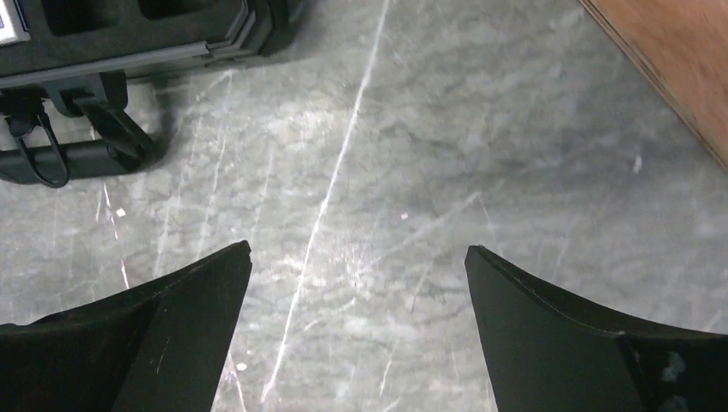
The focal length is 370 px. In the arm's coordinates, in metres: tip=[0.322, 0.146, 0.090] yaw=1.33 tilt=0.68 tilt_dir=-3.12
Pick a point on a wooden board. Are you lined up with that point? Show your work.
Wooden board: pixel (668, 33)
Where the gripper would land if lowered straight down: (389, 206)
Error right in the image ≈ 0.132 m
Error up in the image ≈ 0.090 m
Image right, in the arm's axes = (cos(yaw), sin(yaw)) = (cos(1.33), sin(1.33)) = (0.238, 0.971)
Image up, in the arm's axes = (-sin(yaw), cos(yaw)) = (-0.971, 0.238)
Move = error right × image right + error up × image up = 0.132 × (0.238, 0.971) + 0.090 × (-0.971, 0.238) = (-0.056, 0.150) m
New position = tip + move = (0.322, 0.146) + (-0.056, 0.150) = (0.266, 0.296) m
Length of the move = √((-0.056)² + 0.150²) = 0.160 m
Lined up (within 0.02 m)? 0.160 ≥ 0.02, so no
